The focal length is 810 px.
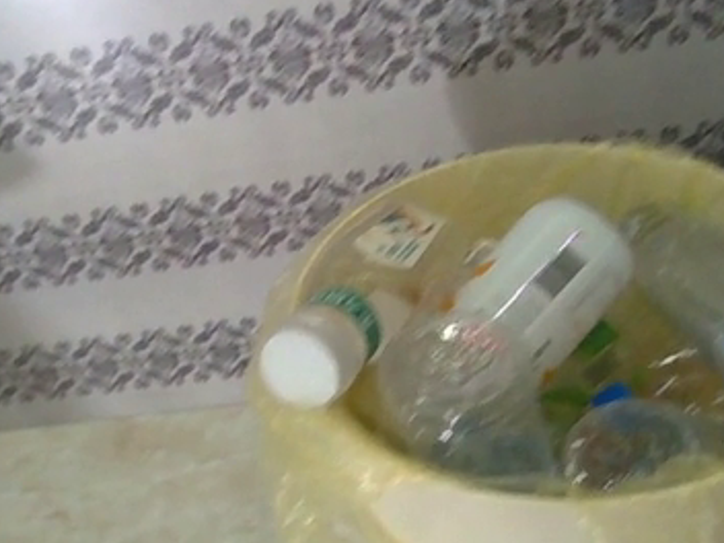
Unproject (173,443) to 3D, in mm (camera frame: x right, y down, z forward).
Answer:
(-179, 163, 759)

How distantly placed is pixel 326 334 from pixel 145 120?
0.334 meters

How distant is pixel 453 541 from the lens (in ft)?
1.116

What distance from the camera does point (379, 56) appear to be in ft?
1.899

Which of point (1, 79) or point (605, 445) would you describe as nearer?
point (605, 445)

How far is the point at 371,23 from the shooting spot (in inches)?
22.20

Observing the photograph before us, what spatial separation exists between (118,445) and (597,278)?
525 mm

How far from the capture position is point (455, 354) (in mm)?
335

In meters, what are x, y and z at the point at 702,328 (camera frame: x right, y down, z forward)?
(0.157, 0.026, 0.381)

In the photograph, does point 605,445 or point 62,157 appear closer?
point 605,445

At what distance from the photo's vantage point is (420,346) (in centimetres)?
34.3

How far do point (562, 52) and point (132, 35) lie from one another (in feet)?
0.997

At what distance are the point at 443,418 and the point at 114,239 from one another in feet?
1.435

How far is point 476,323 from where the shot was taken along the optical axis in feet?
1.137

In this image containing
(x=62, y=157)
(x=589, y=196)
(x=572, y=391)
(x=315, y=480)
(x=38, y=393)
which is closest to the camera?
(x=315, y=480)

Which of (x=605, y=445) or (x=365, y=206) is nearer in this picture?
(x=605, y=445)

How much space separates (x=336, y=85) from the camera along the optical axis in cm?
59.1

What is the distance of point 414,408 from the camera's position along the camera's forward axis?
0.321 m

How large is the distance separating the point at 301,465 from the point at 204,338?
41.0 centimetres

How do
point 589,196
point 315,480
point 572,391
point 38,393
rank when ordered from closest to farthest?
1. point 315,480
2. point 572,391
3. point 589,196
4. point 38,393

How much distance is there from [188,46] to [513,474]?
389 millimetres

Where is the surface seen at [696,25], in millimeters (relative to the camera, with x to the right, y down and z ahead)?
(230, -169, 568)

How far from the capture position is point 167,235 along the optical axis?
26.32 inches
